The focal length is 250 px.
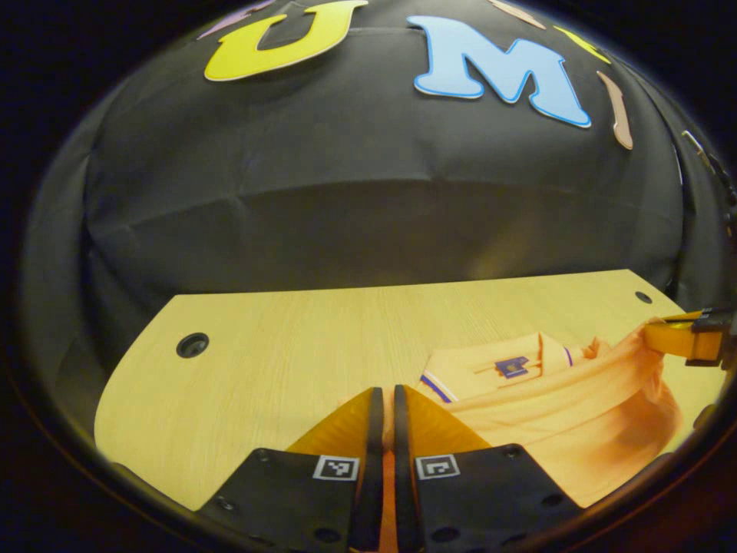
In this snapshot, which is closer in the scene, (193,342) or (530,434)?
(530,434)

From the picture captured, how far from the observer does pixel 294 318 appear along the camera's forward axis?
32.8 cm

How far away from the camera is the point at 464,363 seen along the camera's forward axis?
0.23 metres

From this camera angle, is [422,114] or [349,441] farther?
[422,114]

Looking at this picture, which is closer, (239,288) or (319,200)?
(319,200)

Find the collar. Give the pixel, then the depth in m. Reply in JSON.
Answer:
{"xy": [502, 365], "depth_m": 0.222}

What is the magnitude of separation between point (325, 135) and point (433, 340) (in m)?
0.36

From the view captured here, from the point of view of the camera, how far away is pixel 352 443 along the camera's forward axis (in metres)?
0.08

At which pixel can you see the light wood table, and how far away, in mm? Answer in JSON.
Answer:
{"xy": [294, 339], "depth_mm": 289}

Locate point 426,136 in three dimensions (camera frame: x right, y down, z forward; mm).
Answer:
(83, -244, 310)

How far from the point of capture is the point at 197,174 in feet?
1.08

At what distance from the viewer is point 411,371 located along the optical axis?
0.24 meters

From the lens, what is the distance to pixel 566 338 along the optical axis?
24.3 centimetres

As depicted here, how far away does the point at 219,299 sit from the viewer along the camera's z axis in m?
0.38

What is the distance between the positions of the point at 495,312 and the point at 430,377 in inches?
6.29

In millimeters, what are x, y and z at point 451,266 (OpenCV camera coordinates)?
(141, -21, 402)

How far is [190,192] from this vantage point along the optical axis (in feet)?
1.13

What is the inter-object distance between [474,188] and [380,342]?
294 millimetres

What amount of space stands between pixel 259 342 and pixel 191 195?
0.33 metres
